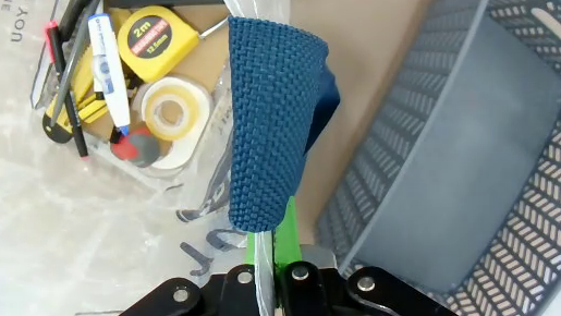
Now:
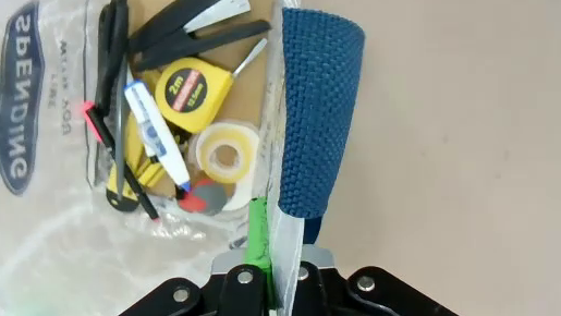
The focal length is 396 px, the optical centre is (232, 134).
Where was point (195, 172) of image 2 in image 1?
[136, 120]
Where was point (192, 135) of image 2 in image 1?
[143, 83]
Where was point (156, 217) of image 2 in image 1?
[85, 155]
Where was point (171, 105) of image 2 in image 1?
[131, 47]
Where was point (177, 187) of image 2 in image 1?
[114, 130]
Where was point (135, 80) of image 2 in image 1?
[104, 13]
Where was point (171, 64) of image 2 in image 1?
[143, 8]
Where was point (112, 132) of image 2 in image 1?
[67, 58]
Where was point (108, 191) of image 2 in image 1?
[45, 116]
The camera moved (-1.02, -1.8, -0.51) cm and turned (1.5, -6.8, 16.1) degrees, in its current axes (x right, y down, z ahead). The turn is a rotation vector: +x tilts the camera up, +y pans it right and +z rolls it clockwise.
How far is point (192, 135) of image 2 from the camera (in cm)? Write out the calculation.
Same point in image 1: (143, 83)
Lens distortion: small
Without the rotation = (143, 83) rotated by (-1.5, 6.8, -16.1) degrees = (182, 114)
Disparity in y = 114 - 135 = -21 px
Pixels from centre = 114 - 134 = -20 px
Depth = (focal length · move down - pixels from centre · move ahead) / disparity = (396 · (-1.8) - (-20) · (-0.51)) / (-21) = (-712.8 - 10.2) / (-21) = -723 / (-21) = 34.4 cm
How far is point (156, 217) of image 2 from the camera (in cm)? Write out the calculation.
Same point in image 1: (85, 155)
Lens distortion: too large to triangulate
Depth ≈ 37.0 cm
